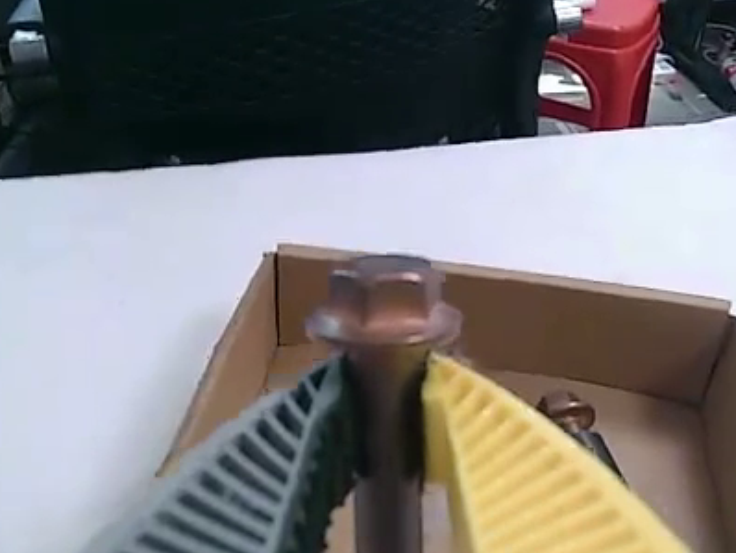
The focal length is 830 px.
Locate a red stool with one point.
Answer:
(611, 45)

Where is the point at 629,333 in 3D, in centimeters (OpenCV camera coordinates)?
(9.1, 2.0, 28.7)

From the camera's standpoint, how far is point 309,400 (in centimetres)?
11.8

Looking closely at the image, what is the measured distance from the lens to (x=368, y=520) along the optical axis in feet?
0.436

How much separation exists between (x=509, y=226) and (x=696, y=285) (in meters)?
0.087

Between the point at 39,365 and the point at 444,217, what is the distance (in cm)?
18.3

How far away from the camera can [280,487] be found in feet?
0.331

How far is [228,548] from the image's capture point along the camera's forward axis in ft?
0.306

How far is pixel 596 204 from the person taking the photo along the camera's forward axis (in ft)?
1.306

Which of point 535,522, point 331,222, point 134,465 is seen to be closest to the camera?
point 535,522

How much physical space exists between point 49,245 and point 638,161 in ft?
0.956

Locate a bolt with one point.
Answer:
(383, 307)

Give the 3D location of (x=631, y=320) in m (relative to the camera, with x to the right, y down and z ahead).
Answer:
(0.090, 0.015, 0.284)

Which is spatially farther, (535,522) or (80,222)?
(80,222)

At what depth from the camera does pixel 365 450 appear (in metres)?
0.126

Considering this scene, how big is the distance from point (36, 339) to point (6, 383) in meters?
0.024

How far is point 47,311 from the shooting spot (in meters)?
0.346

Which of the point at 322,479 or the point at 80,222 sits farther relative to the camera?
the point at 80,222

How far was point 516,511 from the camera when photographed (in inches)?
3.86
